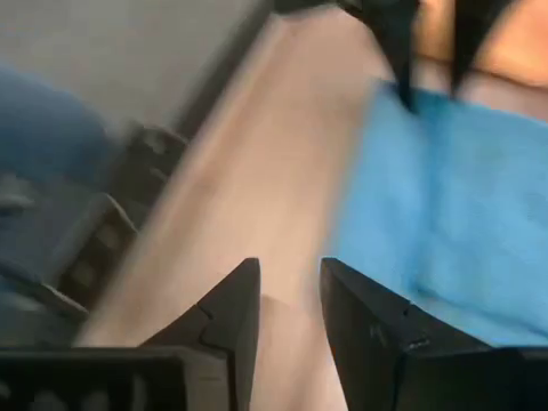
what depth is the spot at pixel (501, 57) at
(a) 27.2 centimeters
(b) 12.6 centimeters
(a) 27.2 centimeters
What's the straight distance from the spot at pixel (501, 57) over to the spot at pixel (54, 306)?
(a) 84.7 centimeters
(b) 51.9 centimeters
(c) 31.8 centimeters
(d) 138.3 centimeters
(c) 31.8 centimeters
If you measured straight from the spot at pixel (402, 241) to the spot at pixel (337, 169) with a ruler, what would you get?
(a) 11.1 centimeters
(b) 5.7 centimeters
(b) 5.7 centimeters
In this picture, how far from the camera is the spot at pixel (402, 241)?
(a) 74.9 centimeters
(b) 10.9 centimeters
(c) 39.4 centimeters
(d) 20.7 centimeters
(d) 20.7 centimeters
